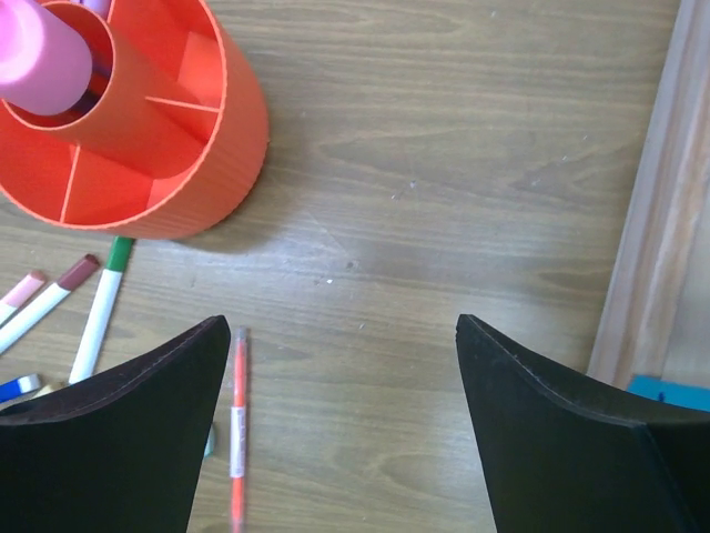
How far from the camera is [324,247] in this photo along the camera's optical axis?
306 millimetres

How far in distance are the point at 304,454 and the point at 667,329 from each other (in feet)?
0.771

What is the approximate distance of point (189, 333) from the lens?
0.126 metres

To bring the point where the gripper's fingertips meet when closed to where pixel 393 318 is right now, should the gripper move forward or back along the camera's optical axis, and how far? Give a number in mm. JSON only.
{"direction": "forward", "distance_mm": 149}

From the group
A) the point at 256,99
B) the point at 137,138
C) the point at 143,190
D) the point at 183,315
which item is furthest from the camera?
the point at 183,315

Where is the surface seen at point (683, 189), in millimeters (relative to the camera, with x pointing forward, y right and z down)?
(229, 174, -42)

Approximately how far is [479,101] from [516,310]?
0.471 feet

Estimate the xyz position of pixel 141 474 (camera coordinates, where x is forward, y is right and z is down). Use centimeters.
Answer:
(9.0, -4.5, 4.3)

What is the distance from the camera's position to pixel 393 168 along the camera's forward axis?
0.302 meters

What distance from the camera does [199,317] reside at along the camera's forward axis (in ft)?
1.035

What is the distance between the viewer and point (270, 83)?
316mm

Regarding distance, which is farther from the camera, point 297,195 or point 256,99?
point 297,195

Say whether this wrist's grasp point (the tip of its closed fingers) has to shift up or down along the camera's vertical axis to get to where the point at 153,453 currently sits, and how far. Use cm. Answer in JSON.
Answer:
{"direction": "down", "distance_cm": 2.1}

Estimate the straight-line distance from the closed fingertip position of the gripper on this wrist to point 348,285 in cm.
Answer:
15.4

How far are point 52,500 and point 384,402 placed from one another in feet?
0.810

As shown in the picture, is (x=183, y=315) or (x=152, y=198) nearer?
(x=152, y=198)

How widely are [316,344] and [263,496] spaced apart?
0.114 m

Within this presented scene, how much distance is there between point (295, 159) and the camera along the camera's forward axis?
0.311 m

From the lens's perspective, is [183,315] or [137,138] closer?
[137,138]

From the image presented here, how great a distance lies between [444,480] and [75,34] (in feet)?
1.052

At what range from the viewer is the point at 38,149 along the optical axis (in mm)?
266

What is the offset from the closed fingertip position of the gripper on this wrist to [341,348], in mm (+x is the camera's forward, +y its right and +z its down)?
(153, -6, 35)

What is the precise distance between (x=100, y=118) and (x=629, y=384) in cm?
29.4

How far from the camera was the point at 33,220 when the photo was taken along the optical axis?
1.099ft

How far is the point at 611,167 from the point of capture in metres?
0.284

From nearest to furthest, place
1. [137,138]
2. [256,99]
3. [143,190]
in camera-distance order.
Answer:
1. [137,138]
2. [256,99]
3. [143,190]

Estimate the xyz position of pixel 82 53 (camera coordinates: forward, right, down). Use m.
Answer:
(0.188, -0.121, -0.094)
